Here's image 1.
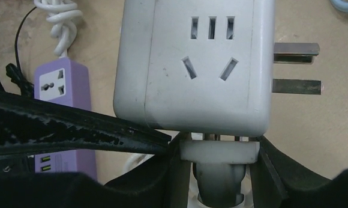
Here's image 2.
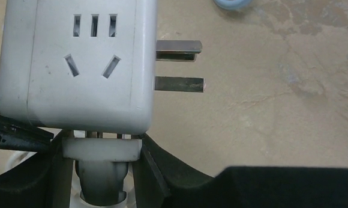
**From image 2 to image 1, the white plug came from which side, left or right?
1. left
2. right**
1

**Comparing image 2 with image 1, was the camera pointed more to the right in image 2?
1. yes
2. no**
1

